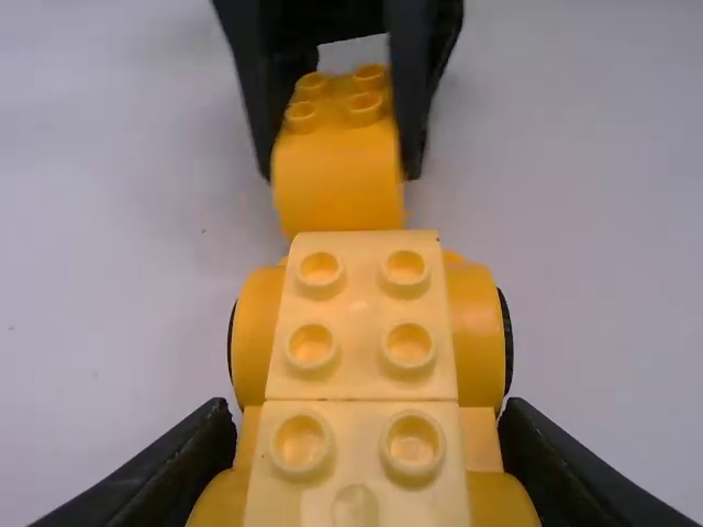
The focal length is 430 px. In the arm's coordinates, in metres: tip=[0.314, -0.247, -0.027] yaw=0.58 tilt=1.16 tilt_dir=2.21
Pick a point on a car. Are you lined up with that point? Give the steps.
Car: at (360, 331)
Going straight down, the gripper lands at: (363, 423)
Error right in the picture: about 0.004 m
Error up in the picture: about 0.007 m
Picture right, in the arm's axes = (cos(yaw), sin(yaw)) = (cos(0.58), sin(0.58)) = (0.836, 0.548)
Picture up, in the arm's axes = (-sin(yaw), cos(yaw)) = (-0.548, 0.836)
Move = error right * picture right + error up * picture up = 0.004 * (0.836, 0.548) + 0.007 * (-0.548, 0.836) = (0.000, 0.008) m
Goal = tip + move = (0.314, -0.247) + (0.000, 0.008) = (0.314, -0.239) m
Distance to move = sqrt(0.000^2 + 0.008^2) = 0.008 m
Lined up (within 0.02 m)? 0.008 < 0.02, so yes
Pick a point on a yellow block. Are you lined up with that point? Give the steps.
Yellow block: at (337, 198)
Going straight down, the gripper lands at: (363, 423)
Error right in the picture: about -0.003 m
Error up in the picture: about 0.050 m
Picture right, in the arm's axes = (cos(yaw), sin(yaw)) = (cos(0.58), sin(0.58)) = (0.836, 0.548)
Picture up, in the arm's axes = (-sin(yaw), cos(yaw)) = (-0.548, 0.836)
Move = error right * picture right + error up * picture up = -0.003 * (0.836, 0.548) + 0.050 * (-0.548, 0.836) = (-0.030, 0.040) m
Goal = tip + move = (0.314, -0.247) + (-0.030, 0.040) = (0.284, -0.207) m
Distance to move = sqrt((-0.030)^2 + 0.040^2) = 0.050 m
Lined up (within 0.02 m)? 0.050 >= 0.02, so no
